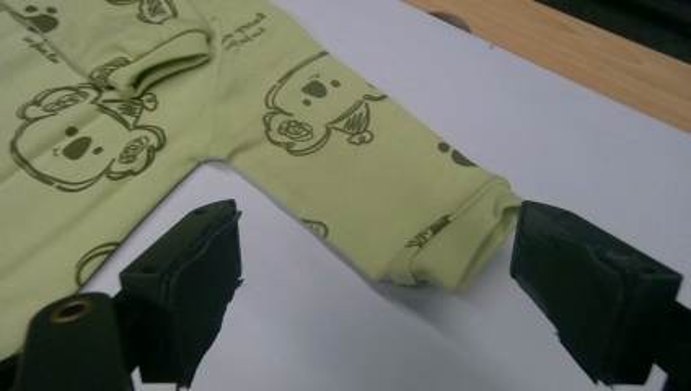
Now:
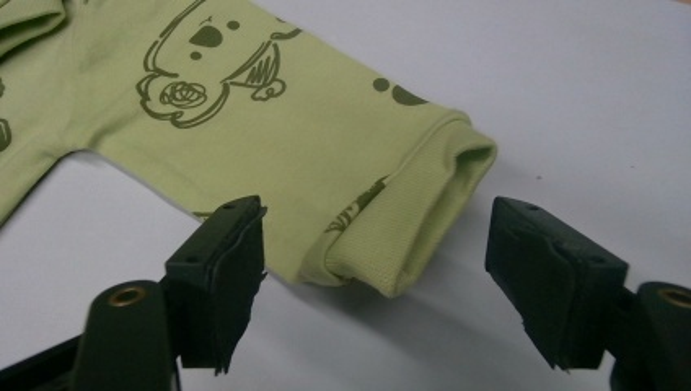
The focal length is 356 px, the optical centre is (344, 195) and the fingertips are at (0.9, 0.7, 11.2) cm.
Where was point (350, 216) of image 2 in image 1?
[426, 238]
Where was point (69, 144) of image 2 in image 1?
[212, 154]
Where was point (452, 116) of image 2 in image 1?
[498, 180]
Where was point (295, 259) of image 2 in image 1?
[379, 263]
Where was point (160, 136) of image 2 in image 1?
[279, 158]
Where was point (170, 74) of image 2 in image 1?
[287, 113]
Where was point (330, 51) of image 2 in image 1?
[407, 115]
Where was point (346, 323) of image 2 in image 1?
[410, 314]
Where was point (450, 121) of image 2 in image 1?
[497, 184]
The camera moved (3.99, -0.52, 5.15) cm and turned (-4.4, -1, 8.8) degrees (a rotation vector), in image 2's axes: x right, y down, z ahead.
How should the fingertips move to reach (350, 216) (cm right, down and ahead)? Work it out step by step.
Same point in image 1: (426, 238)
Lens distortion: small
Without the rotation = (426, 238) rotated by (4.4, 1, -8.8) degrees = (436, 197)
Shift in x = 436 - 350 = 86 px
Pixels from centre = 436 - 344 = 92 px
Depth = (focal length * move right - pixels from centre * move ahead) / shift = (356 * 3.99 - 92 * 5.15) / 86 = (1420.44 - 473.8) / 86 = 946.64 / 86 = 11.0 cm
Right of the camera = (x - centre x) * depth / focal length = (350 - 344) * 11.0 / 356 = 0.2 cm
Down from the camera = (y - centre y) * depth / focal length = (216 - 195) * 11.0 / 356 = 0.6 cm
Offset = (right, down, depth) - fingertips = (0.2, 0.6, 11.0) - (0.9, 0.7, 11.2) = (-0.7, -0.1, -0.2) cm
Between the fingers? yes
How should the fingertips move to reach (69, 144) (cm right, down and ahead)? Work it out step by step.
Same point in image 1: (212, 154)
Lens distortion: small
Without the rotation = (212, 154) rotated by (4.4, 1, -8.8) degrees = (211, 147)
Shift in x = 211 - 69 = 142 px
Pixels from centre = 211 - 344 = -133 px
Depth = (focal length * move right - pixels from centre * move ahead) / shift = (356 * 3.99 - (-133) * 5.15) / 142 = (1420.44 - (-684.95)) / 142 = 2105.39 / 142 = 14.8 cm
Right of the camera: about -11.6 cm
Down from the camera: about -2.2 cm
Offset = (right, down, depth) - fingertips = (-11.6, -2.2, 14.8) - (0.9, 0.7, 11.2) = (-12.5, -2.9, 3.6) cm
Between the fingers? no
